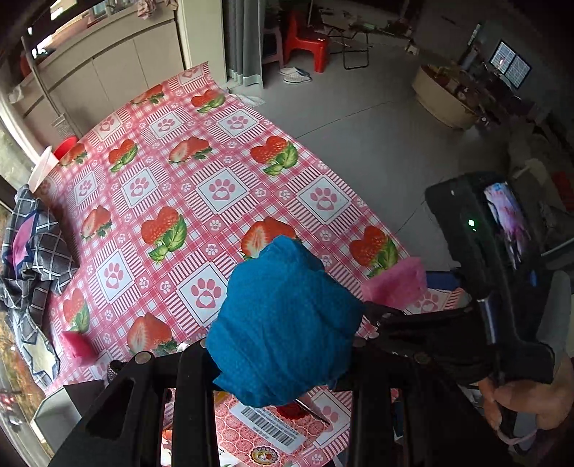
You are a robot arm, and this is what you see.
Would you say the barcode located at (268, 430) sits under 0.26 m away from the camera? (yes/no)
yes
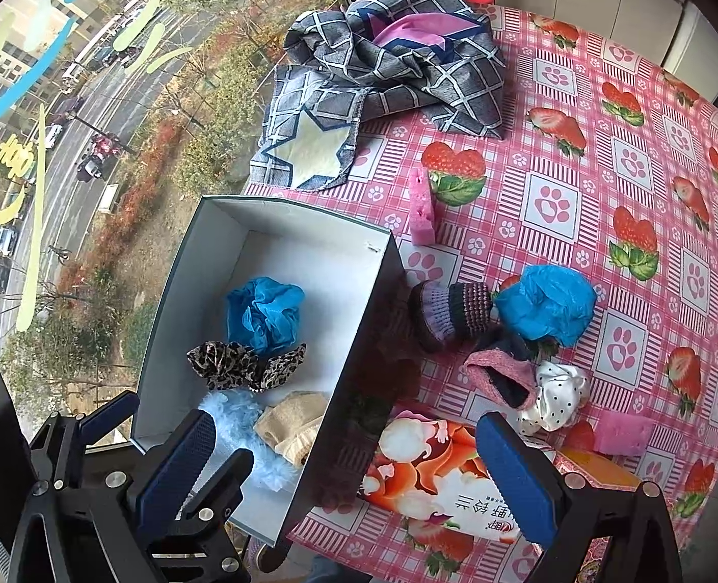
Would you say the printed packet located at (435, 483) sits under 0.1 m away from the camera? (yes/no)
no
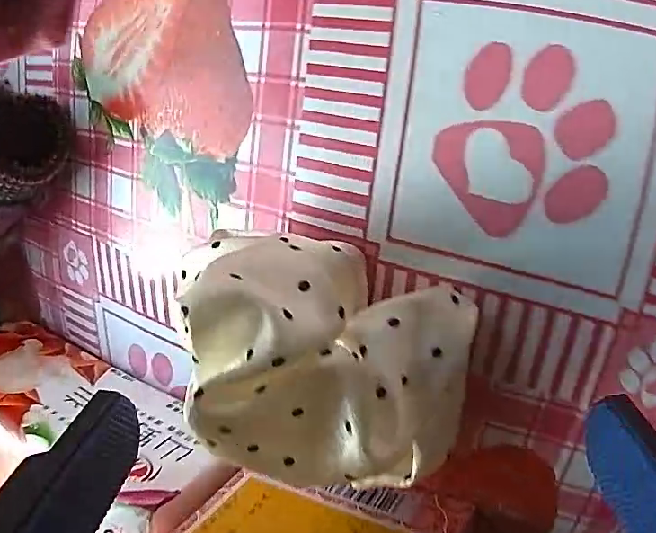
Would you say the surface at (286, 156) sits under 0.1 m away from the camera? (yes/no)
no
